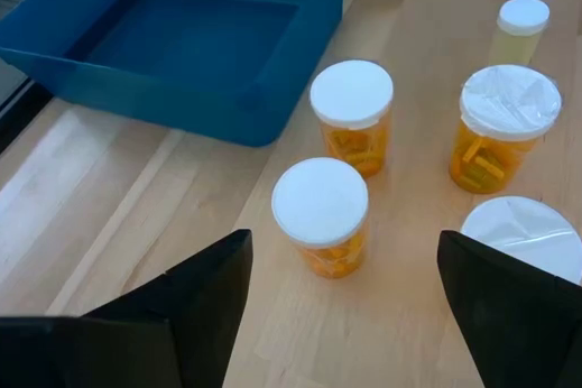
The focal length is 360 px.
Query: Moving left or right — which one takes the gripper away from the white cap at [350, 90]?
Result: left
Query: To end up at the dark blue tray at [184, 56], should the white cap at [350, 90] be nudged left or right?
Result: left
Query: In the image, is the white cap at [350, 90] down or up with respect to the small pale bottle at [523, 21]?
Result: down
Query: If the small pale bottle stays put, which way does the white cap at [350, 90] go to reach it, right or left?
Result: right
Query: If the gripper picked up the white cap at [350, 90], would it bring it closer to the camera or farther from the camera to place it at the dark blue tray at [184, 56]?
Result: farther
